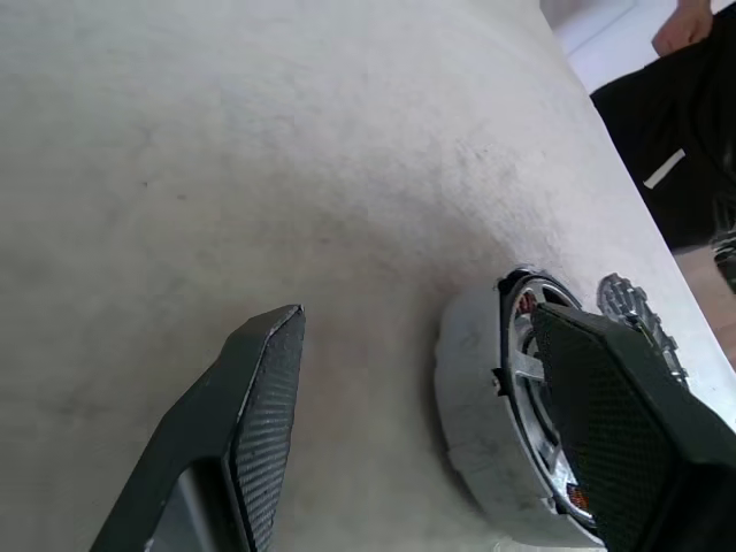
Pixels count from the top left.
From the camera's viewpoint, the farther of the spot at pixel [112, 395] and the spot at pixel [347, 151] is the spot at pixel [347, 151].
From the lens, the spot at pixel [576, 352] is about 3 in away.
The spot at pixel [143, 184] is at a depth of 4 in.
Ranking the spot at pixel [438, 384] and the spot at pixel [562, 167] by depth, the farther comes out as the spot at pixel [562, 167].
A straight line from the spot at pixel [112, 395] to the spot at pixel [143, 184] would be 2 in long.
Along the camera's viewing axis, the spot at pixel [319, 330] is 5 in out.
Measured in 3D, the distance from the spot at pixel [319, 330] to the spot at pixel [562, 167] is 12 in.
